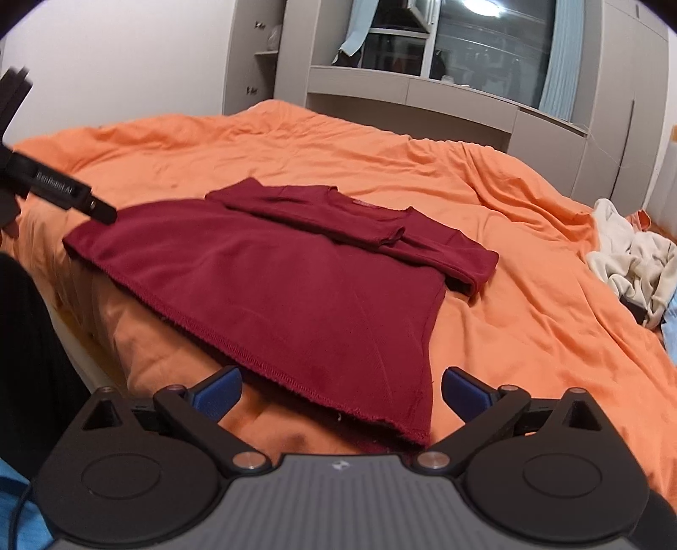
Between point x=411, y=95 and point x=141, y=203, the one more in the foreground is point x=141, y=203.
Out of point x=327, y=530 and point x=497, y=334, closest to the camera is point x=327, y=530.
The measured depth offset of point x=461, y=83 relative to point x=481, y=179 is 122.6 cm.
